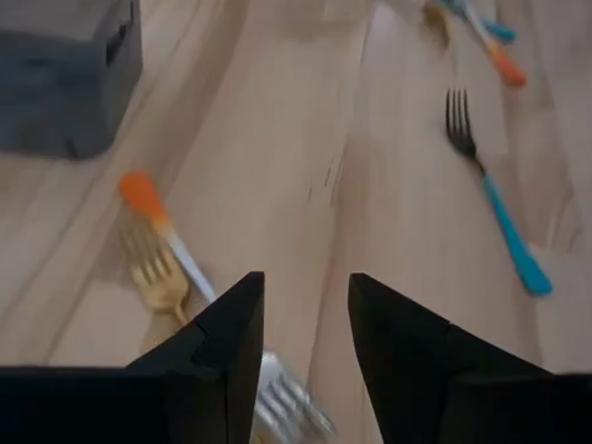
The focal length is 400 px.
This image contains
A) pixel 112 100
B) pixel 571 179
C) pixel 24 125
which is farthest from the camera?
pixel 571 179

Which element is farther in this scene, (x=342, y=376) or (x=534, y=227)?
(x=534, y=227)

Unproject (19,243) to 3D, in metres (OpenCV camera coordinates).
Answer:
(-0.167, 0.013, 0.230)

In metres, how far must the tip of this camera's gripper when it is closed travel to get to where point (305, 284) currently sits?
0.139

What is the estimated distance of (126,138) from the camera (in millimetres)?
283

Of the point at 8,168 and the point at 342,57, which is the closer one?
the point at 8,168

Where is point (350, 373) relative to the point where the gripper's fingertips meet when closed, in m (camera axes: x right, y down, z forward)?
(0.026, 0.065, 0.114)

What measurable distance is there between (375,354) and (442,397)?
26 mm

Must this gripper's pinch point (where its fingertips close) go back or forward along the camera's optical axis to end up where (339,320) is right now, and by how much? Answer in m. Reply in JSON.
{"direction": "forward", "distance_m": 0.130}

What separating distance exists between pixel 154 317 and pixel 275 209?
0.104 meters

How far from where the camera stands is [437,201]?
0.298 meters

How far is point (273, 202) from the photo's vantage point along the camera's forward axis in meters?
0.275

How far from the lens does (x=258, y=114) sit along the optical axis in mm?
316

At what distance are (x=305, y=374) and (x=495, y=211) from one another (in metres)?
0.188

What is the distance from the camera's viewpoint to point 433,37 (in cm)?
40.8

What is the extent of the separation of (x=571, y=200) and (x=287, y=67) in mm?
254

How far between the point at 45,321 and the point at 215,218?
0.372ft

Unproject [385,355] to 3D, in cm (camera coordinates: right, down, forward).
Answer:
(1.8, 2.7, 8.1)

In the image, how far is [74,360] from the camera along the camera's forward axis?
20.3 centimetres

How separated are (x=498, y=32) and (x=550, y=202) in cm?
21.2

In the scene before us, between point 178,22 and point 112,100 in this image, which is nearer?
point 112,100

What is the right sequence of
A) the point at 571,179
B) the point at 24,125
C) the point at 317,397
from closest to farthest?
the point at 317,397, the point at 24,125, the point at 571,179

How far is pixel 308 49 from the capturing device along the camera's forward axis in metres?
0.368

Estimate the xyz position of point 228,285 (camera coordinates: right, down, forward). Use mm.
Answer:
(-41, 38, 239)

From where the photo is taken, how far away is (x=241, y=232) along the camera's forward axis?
25.9cm

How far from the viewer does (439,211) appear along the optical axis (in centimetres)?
29.4

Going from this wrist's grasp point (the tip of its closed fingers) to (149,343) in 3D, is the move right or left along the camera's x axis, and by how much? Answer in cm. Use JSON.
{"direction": "left", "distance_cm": 8.5}
